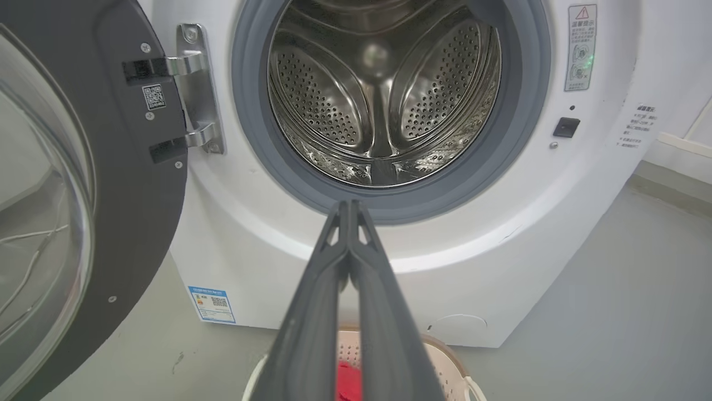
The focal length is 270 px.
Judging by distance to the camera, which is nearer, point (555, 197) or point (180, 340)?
point (555, 197)

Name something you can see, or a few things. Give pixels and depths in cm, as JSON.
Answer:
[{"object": "basket", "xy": [439, 350], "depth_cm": 42.9}]

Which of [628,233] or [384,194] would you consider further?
[628,233]

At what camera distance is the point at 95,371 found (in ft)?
1.616

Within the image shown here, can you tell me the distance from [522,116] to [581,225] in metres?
0.185

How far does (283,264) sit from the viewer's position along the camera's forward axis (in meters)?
0.435

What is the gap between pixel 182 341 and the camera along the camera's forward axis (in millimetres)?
553

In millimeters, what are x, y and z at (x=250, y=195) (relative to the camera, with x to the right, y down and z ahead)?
(-147, 3, 389)

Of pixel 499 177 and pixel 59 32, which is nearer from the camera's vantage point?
pixel 59 32

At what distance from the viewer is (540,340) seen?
1.970ft

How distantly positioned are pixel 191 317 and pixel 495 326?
2.076ft

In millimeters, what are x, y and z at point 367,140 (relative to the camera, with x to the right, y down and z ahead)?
(37, -143, 745)

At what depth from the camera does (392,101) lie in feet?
2.230

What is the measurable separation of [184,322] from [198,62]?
0.553 m

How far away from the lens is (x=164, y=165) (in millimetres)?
279

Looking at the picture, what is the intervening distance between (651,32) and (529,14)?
113 millimetres

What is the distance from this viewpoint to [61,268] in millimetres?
209

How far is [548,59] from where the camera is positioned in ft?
0.893
